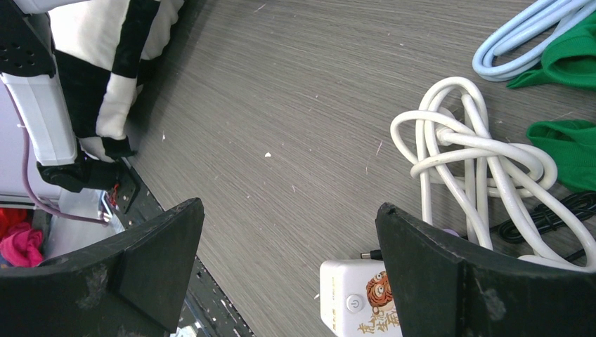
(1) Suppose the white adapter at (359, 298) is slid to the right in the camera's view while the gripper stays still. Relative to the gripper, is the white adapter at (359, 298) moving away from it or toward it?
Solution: away from it
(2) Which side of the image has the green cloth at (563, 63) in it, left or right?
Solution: right
